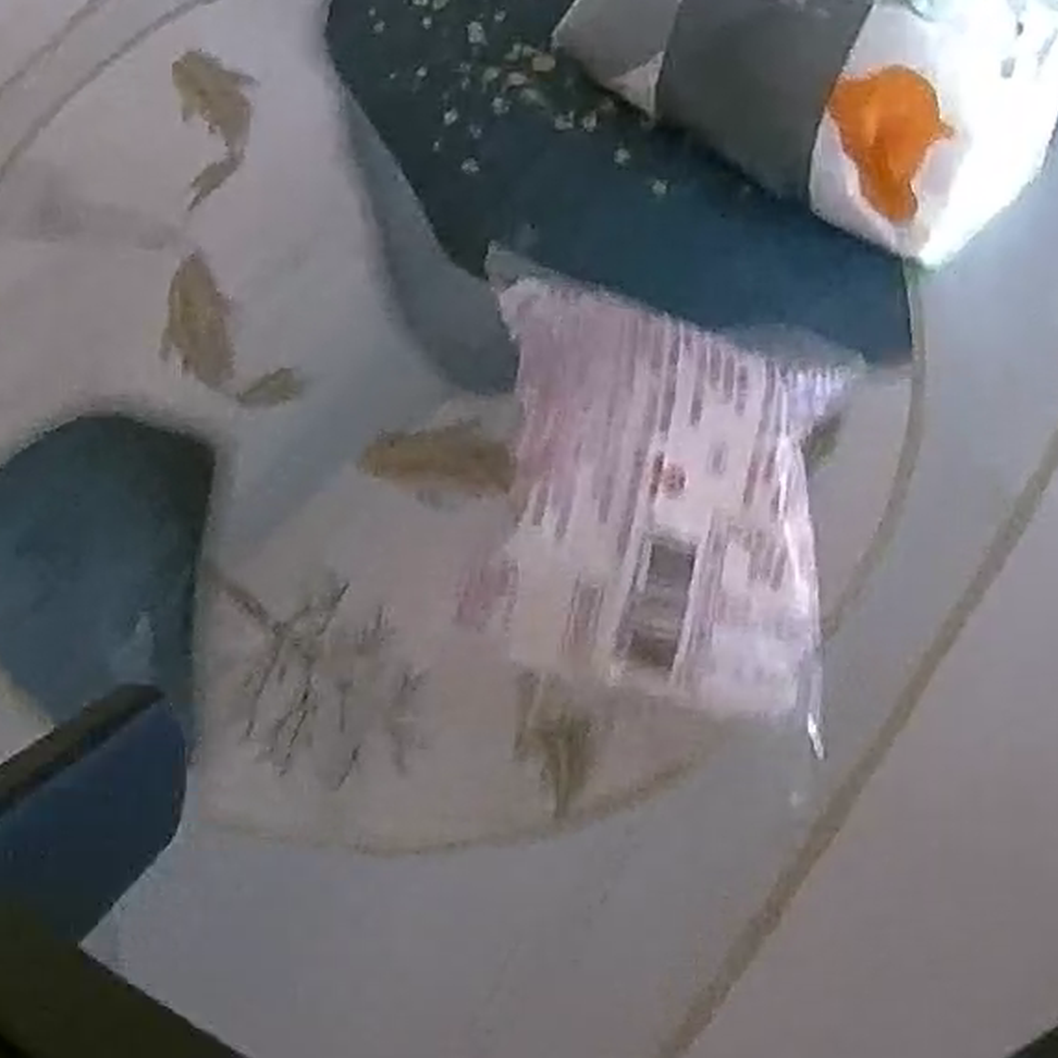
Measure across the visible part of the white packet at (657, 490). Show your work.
Real span ~ 7.5 cm
Edges: (634, 695), (678, 320)
Span in the image = sqrt((678 - 634)**2 + (695 - 320)**2) = 378 px
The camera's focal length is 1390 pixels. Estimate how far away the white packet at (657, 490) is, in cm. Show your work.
Depth = focal length * real span / span in the image = 1390 * 7.5 / 378 = 27.6 cm
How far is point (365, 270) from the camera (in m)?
0.328
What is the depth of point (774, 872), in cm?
26.5
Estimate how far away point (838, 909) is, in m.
0.263
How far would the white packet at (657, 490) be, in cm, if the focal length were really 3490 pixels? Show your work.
Depth = focal length * real span / span in the image = 3490 * 7.5 / 378 = 69.2 cm
